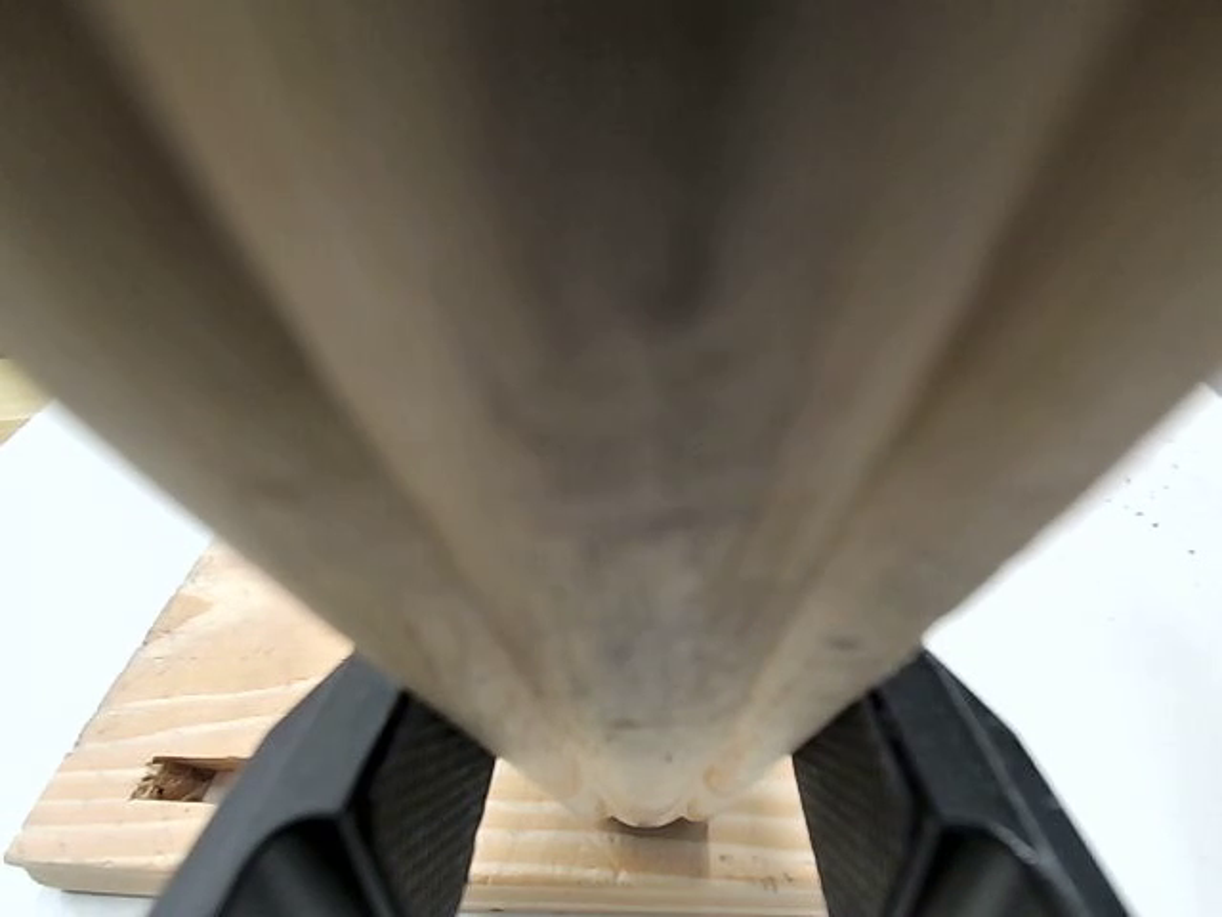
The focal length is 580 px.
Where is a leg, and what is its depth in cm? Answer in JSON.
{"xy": [611, 384], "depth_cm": 3.3}
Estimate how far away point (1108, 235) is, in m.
0.027
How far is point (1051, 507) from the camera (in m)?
0.043
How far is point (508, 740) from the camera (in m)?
0.074
